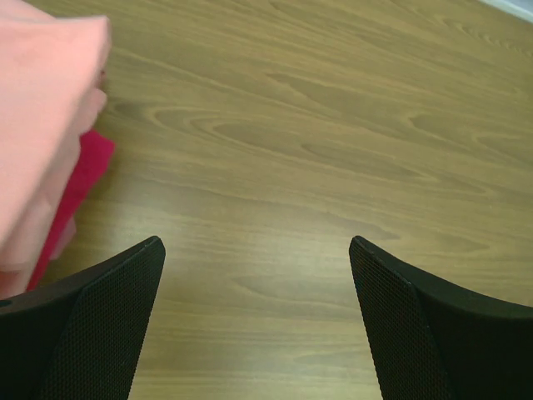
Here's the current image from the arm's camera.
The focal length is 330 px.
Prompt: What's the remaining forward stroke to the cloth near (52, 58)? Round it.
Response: 12cm

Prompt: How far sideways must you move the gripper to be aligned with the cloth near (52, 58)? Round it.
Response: 13cm to the left

